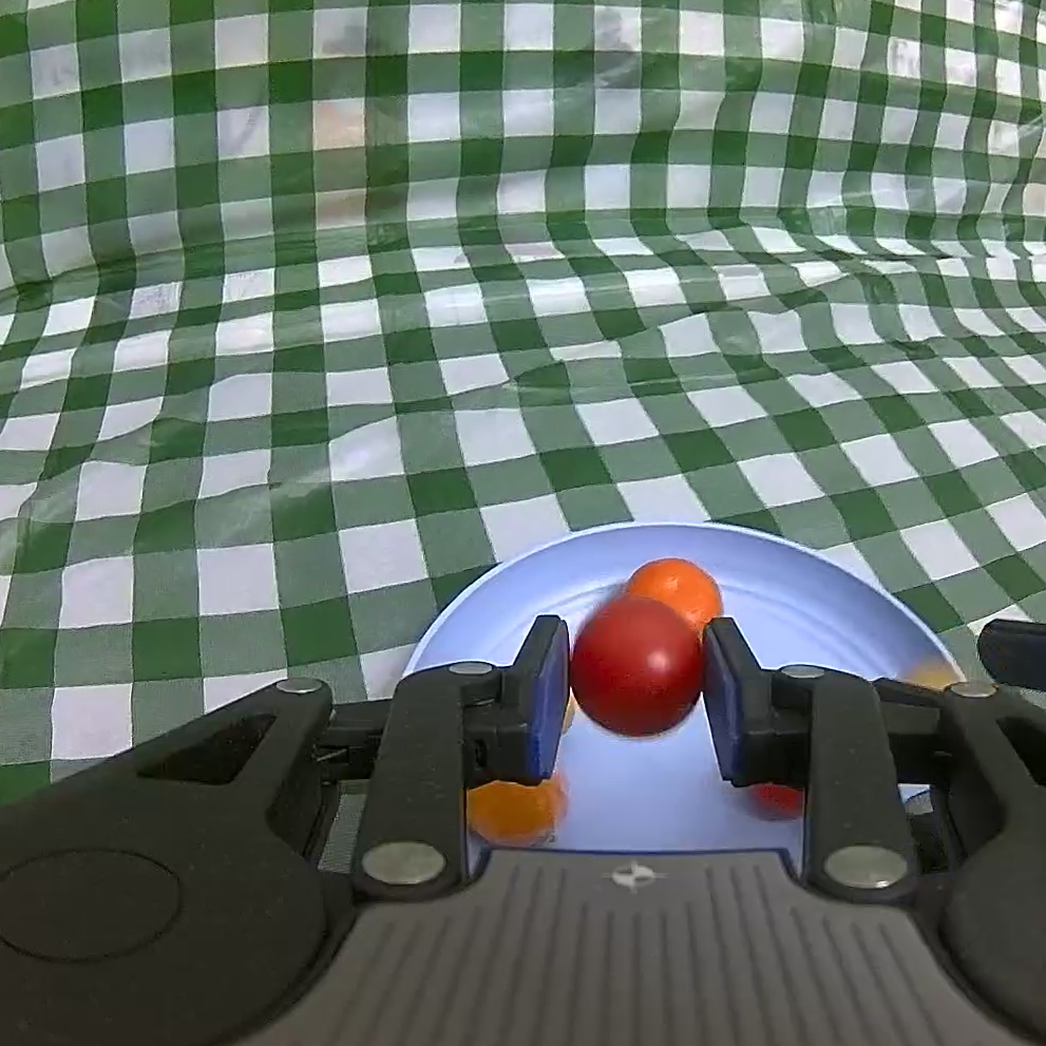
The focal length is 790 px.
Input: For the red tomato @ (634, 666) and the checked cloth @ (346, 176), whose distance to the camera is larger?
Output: the checked cloth
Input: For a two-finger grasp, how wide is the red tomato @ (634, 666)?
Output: 2.5 cm
